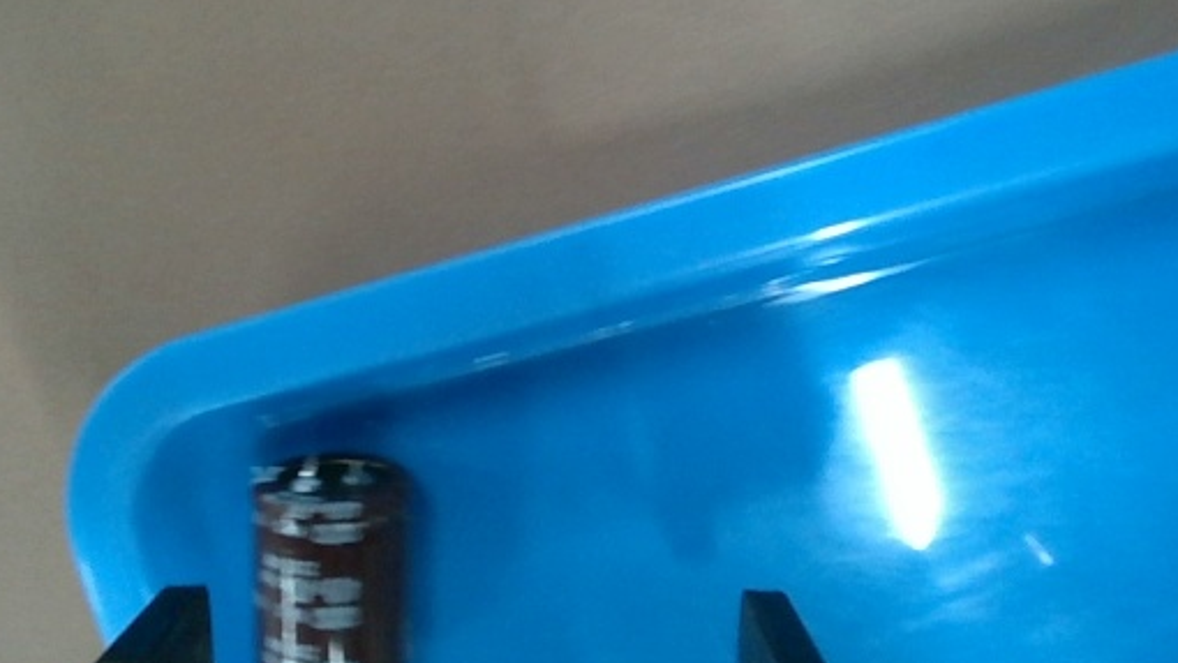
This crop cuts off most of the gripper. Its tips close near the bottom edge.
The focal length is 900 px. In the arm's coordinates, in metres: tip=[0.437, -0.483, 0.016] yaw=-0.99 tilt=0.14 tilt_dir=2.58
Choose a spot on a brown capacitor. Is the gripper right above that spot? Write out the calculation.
Brown capacitor: pixel (329, 594)
Going straight down, the gripper lands at: (494, 588)
Gap right in the image ~ -0.024 m
Gap up in the image ~ 0.012 m
Image right, in the arm's axes = (cos(yaw), sin(yaw)) = (cos(-0.99), sin(-0.99)) = (0.549, -0.836)
Image up, in the arm's axes = (-sin(yaw), cos(yaw)) = (0.836, 0.549)
Move = gap right * image right + gap up * image up = -0.024 * (0.549, -0.836) + 0.012 * (0.836, 0.549) = (-0.003, 0.027) m
Target = tip + move = (0.437, -0.483) + (-0.003, 0.027) = (0.434, -0.456) m
Distance to move = sqrt((-0.003)**2 + 0.027**2) = 0.027 m
Lined up (within 0.02 m)? 0.027 >= 0.02, so no
